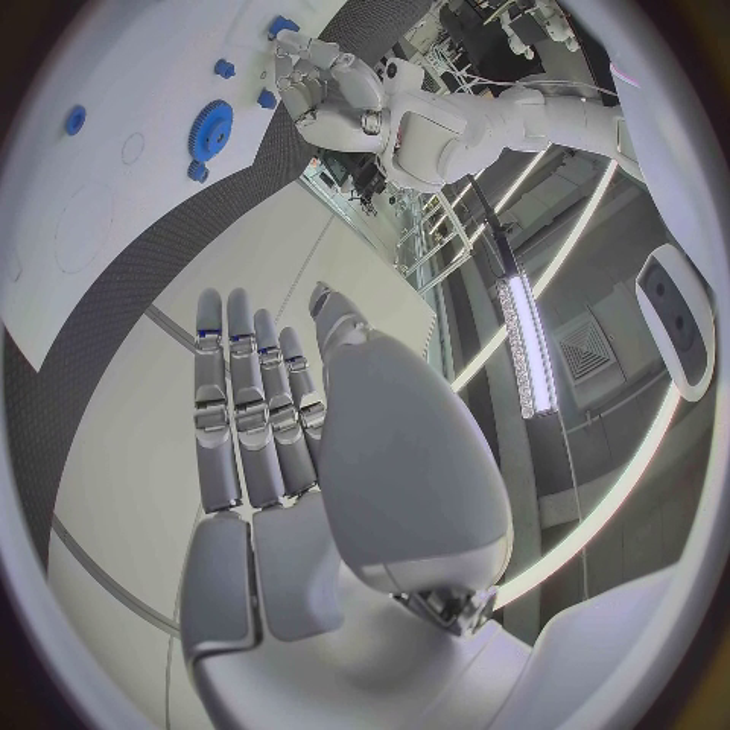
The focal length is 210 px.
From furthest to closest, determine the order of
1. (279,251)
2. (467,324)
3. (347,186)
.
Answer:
(467,324)
(347,186)
(279,251)

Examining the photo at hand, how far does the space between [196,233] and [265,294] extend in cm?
89.5

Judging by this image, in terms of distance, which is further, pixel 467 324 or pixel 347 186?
pixel 467 324

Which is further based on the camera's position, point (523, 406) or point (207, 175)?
point (523, 406)

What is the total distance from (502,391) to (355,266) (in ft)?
6.621

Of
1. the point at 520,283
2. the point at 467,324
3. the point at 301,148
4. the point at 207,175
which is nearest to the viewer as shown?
the point at 207,175

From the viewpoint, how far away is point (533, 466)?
1.566m

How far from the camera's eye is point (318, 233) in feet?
4.112

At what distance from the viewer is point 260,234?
103.8cm

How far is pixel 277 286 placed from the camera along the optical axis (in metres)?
1.146

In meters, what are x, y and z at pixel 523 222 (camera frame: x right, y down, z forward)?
(3.082, -2.126, 2.743)

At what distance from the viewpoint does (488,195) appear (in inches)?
112.67

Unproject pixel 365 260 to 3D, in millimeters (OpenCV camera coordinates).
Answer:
(49, -572, 1343)

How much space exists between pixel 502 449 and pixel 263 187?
103.44 inches

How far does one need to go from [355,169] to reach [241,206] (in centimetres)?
176.5

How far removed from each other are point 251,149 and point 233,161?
0.045 metres

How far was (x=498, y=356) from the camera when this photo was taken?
7.120 ft

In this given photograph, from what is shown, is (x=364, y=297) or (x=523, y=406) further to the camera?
(x=364, y=297)

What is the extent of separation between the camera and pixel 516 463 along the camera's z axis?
1730mm

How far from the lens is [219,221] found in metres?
0.314

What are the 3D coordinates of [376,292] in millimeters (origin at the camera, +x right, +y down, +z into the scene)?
(121, -393, 1363)

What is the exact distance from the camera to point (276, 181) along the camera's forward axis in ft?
1.490

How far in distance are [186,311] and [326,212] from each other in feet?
3.292
